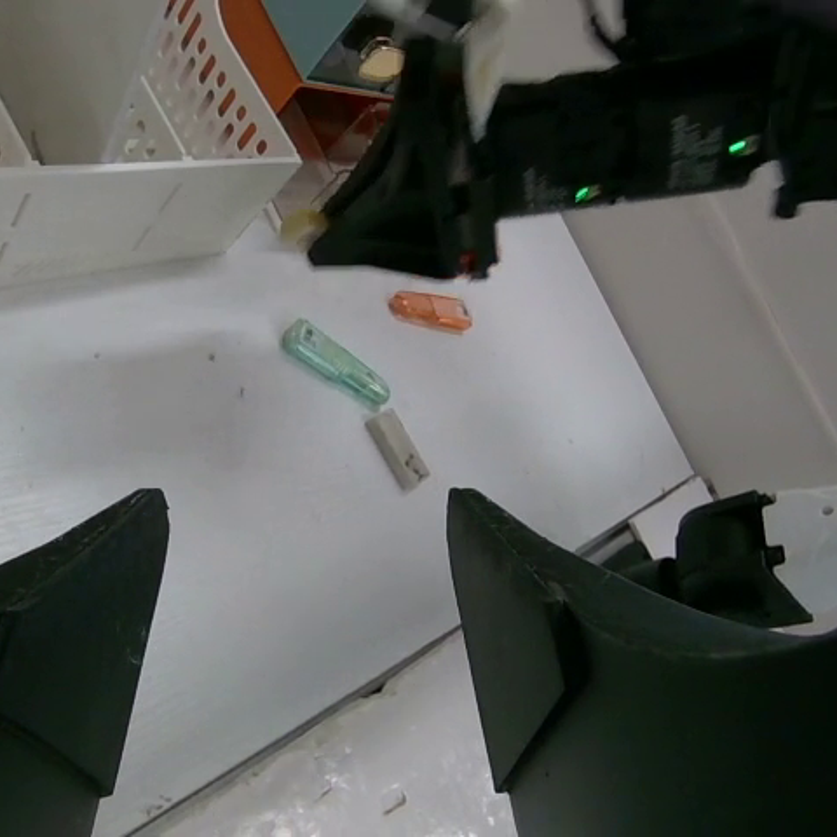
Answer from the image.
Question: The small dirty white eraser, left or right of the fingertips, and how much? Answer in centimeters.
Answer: Right by 5.2 cm.

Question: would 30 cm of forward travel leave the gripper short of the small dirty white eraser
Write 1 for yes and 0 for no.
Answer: 0

